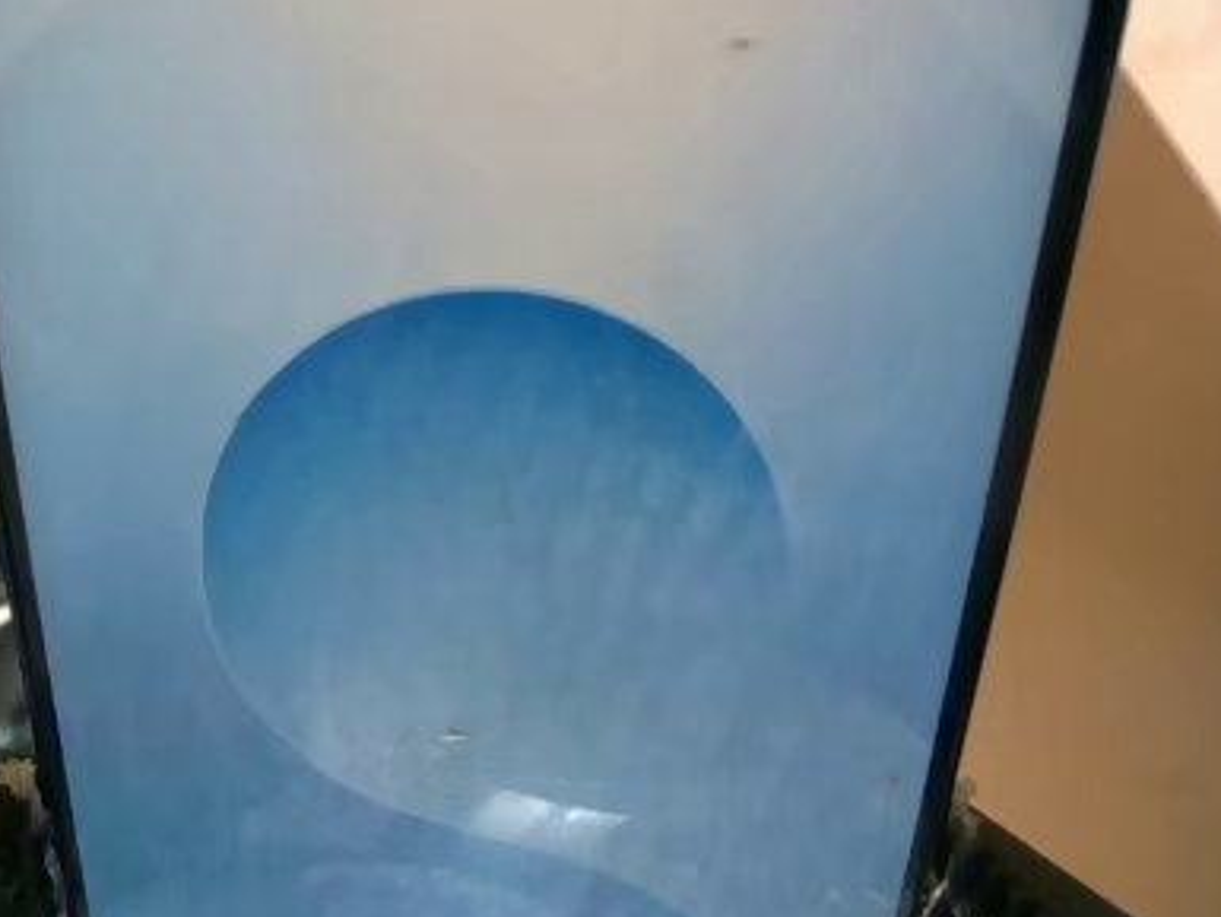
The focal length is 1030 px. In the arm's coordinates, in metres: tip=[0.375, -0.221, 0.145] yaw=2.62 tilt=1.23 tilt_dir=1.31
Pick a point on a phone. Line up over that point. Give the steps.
Phone: at (512, 230)
Spot straight below the gripper: (491, 851)
Offset right in the image ≈ 0.031 m
Offset up in the image ≈ 0.022 m
Image right, in the arm's axes = (cos(yaw), sin(yaw)) = (cos(2.62), sin(2.62)) = (-0.867, 0.498)
Image up, in the arm's axes = (-sin(yaw), cos(yaw)) = (-0.498, -0.867)
Move = offset right × image right + offset up × image up = 0.031 × (-0.867, 0.498) + 0.022 × (-0.498, -0.867) = (-0.038, -0.004) m
Goal = tip + move = (0.375, -0.221) + (-0.038, -0.004) = (0.337, -0.225) m
Length of the move = √((-0.038)² + (-0.004)²) = 0.038 m
Lined up before moving (within 0.02 m)? 0.038 ≥ 0.02, so no
